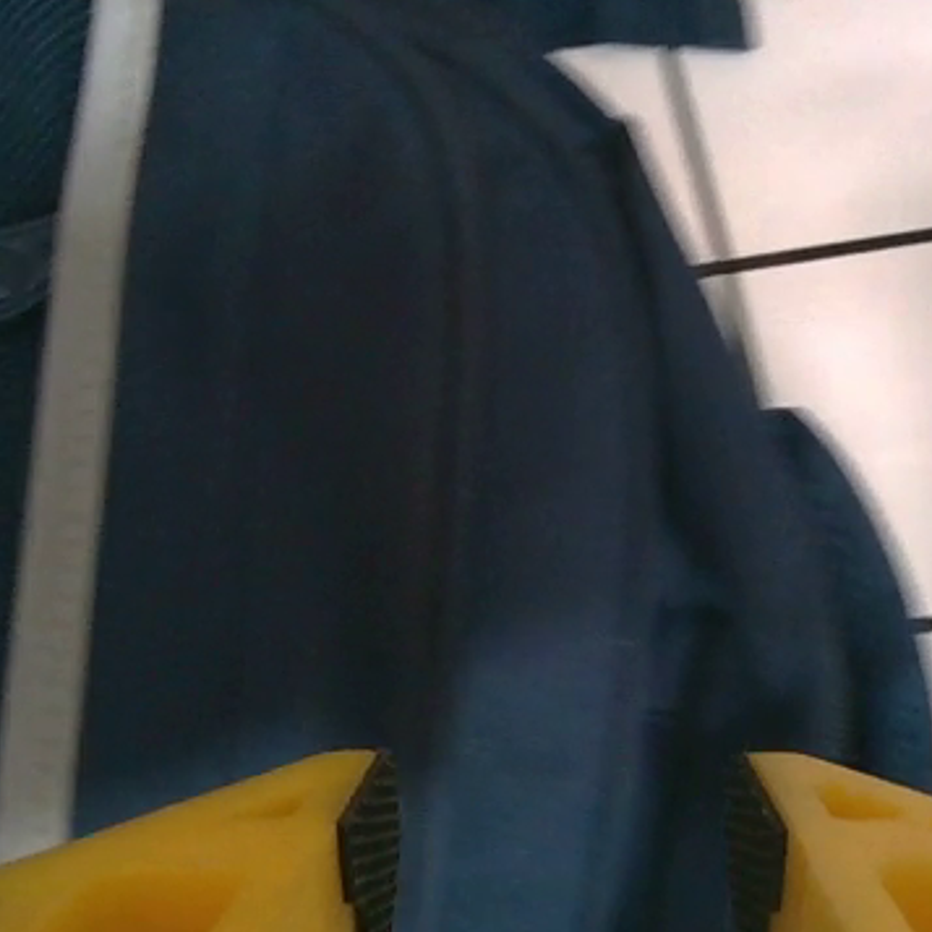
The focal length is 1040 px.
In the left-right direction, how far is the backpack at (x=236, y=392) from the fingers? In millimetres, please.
left: 51 mm
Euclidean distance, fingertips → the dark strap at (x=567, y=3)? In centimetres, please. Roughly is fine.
23 cm
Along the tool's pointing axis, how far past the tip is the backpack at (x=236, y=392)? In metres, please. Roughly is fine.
0.08 m
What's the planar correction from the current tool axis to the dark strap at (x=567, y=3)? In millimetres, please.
right: 2 mm, up: 51 mm
